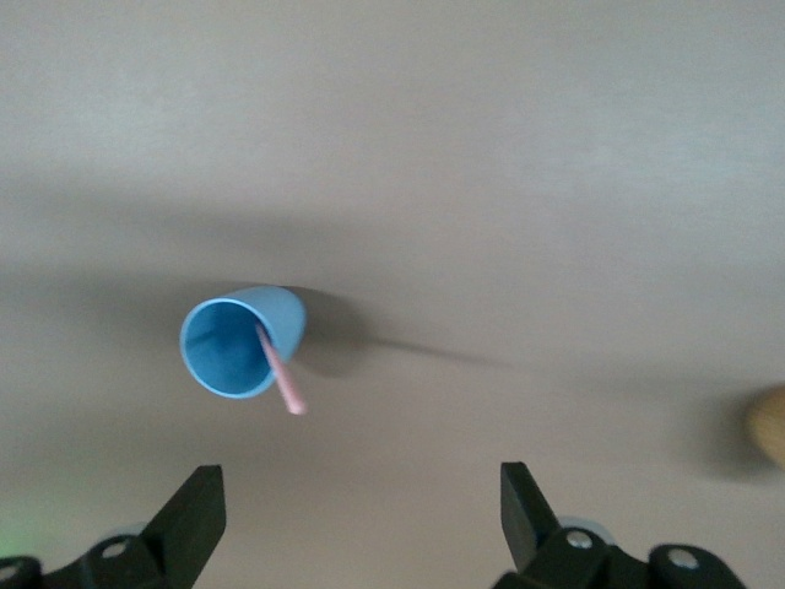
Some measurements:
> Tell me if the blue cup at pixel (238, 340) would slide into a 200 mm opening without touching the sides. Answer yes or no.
yes
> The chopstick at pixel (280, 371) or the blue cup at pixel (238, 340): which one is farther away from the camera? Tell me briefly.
The blue cup, it's more distant.
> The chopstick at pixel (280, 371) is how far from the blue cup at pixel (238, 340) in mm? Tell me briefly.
Approximately 113 mm.
